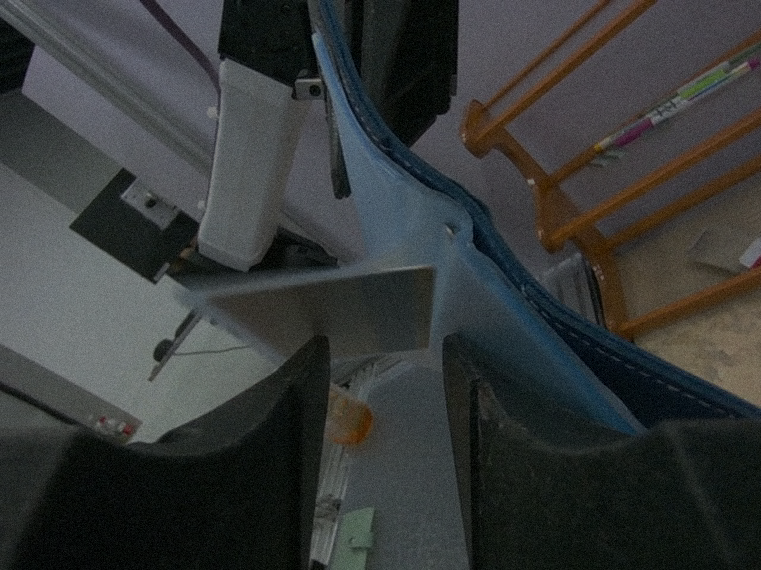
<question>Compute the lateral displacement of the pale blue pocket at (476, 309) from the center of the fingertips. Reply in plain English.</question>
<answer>It's 2.5 cm right.</answer>
